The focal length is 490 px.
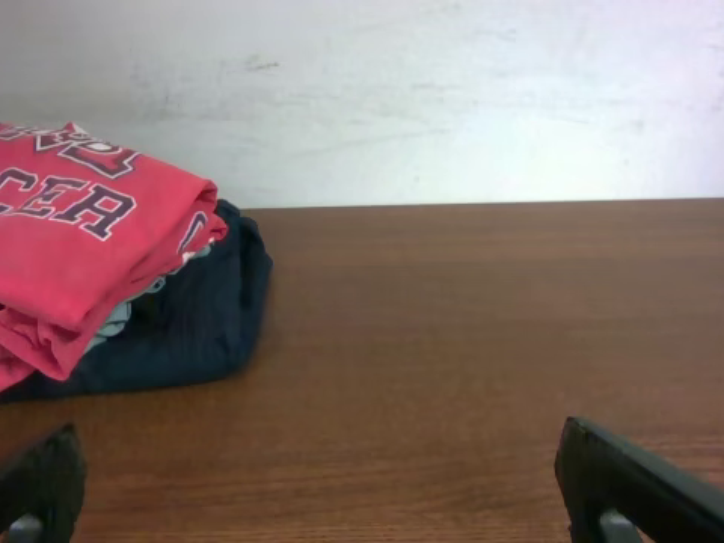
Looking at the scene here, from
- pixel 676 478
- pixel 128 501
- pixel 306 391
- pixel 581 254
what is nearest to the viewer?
pixel 676 478

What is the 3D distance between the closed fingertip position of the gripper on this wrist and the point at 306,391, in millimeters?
256

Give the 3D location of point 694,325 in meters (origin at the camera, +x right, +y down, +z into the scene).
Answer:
(0.276, 0.045, 0.427)

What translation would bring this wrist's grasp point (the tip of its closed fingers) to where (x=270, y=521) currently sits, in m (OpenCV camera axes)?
(-0.041, 0.100, 0.164)

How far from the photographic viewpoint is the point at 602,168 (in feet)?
2.086

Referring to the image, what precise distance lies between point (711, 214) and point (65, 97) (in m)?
0.781

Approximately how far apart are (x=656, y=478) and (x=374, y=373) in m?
0.296

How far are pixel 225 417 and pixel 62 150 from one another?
0.242 metres

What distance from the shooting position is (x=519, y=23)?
54.1cm

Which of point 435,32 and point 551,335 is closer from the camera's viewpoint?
point 551,335

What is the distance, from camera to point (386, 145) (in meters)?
0.596

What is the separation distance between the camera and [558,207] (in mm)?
639

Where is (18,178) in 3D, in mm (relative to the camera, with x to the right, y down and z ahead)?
(-240, -65, 323)

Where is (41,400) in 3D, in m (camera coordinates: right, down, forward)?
(-0.223, 0.090, 0.323)

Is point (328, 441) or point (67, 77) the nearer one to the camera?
point (328, 441)

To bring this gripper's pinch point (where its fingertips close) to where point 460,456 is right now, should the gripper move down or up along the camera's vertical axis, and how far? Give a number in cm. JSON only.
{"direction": "down", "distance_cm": 7.8}

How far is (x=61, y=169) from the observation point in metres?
0.342

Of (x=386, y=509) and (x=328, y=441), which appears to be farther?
(x=328, y=441)

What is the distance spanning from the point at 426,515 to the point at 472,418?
80 millimetres

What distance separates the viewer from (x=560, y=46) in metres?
0.557

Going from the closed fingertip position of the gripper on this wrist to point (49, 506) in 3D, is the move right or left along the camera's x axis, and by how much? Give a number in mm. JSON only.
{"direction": "left", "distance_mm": 45}

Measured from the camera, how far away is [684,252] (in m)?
0.540

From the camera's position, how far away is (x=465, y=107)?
582 millimetres

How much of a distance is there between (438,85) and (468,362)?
1.113ft

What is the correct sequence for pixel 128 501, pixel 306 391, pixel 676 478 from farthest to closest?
1. pixel 306 391
2. pixel 128 501
3. pixel 676 478

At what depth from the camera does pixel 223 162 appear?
0.587 metres

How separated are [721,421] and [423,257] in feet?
0.901
